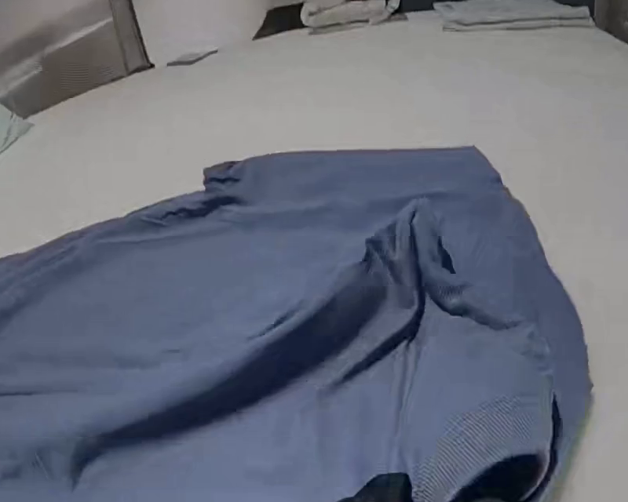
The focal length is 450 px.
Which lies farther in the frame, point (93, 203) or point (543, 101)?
point (93, 203)

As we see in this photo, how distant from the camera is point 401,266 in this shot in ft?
0.739

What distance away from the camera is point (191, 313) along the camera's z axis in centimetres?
26.7

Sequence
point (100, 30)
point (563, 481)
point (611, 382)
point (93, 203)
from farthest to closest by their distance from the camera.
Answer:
point (100, 30), point (93, 203), point (611, 382), point (563, 481)

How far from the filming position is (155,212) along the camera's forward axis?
37.2cm

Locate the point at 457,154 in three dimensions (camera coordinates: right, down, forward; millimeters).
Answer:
(106, -75, 323)

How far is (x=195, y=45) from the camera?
8.257 ft

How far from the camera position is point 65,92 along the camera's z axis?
1.993 meters

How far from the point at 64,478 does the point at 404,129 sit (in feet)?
1.245

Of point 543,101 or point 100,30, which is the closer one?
point 543,101

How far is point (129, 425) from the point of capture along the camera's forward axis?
193 mm

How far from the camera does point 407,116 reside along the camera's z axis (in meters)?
0.434

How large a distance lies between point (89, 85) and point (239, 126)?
6.919ft

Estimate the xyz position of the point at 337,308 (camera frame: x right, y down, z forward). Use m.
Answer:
(0.011, 0.026, 0.205)

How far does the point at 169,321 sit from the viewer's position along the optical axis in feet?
0.879

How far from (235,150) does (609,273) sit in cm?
37.6

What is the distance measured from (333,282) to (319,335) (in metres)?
0.029

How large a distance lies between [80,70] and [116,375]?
2382mm

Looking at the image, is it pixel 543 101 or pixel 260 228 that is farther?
pixel 543 101

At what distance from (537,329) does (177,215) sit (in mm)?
288

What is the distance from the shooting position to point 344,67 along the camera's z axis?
0.644 metres

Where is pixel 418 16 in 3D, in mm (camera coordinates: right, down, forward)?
(205, -533, 907)

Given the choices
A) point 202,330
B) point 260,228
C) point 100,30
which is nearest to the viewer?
point 202,330
